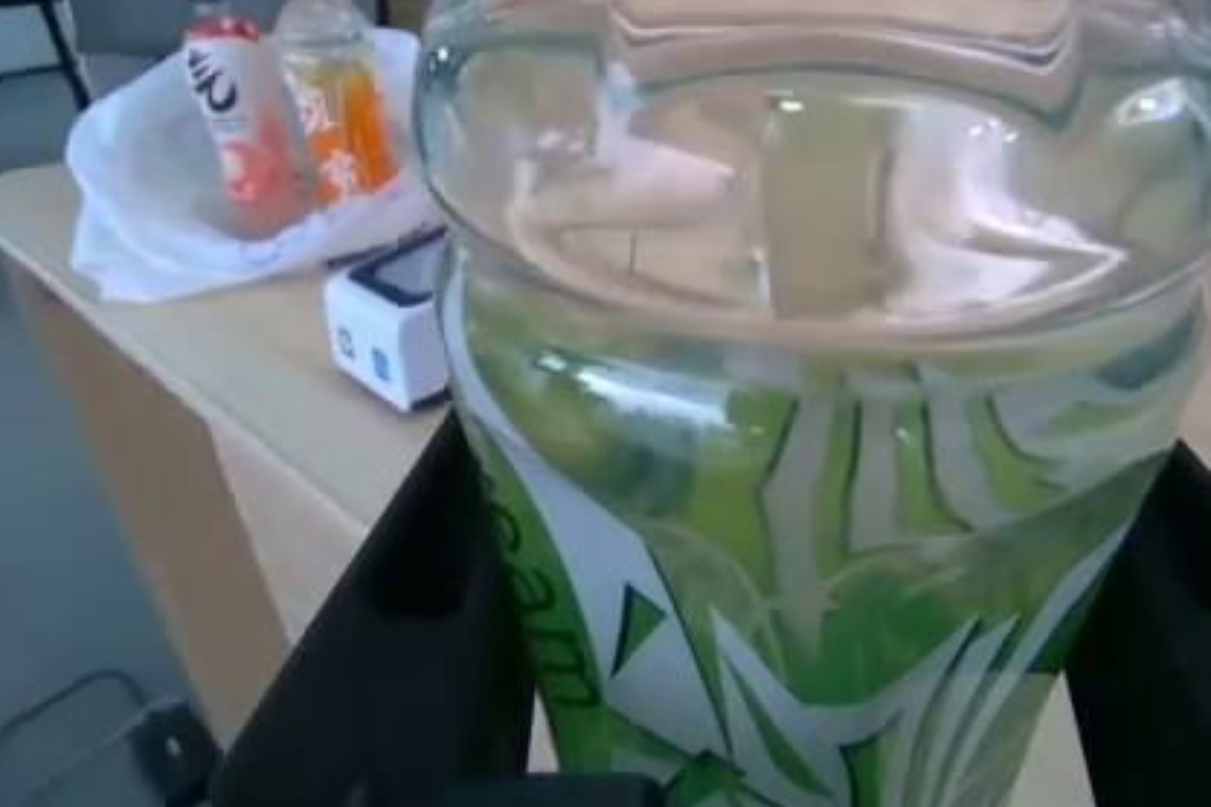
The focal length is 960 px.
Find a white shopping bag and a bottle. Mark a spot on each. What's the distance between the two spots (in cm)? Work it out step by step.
White shopping bag: pixel (152, 245), depth ≈ 75.1 cm
Bottle: pixel (326, 47), depth ≈ 71.2 cm
Gap in the image plane ≈ 21.1 cm
Depth gap = 75.1 - 71.2 = 3.9 cm
Total distance = √(gap in the image plane² + depth gap²) = √(21.1² + 3.9²) = 21.5 cm
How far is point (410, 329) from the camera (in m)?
0.495
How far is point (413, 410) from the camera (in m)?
0.509
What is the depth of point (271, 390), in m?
0.553
